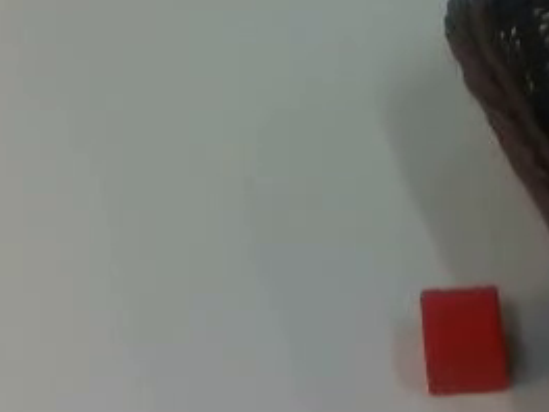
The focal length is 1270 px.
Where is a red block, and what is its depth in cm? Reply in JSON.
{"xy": [460, 319], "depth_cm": 45.7}
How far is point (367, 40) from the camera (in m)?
0.603
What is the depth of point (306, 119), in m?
0.568
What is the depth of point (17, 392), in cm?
47.8
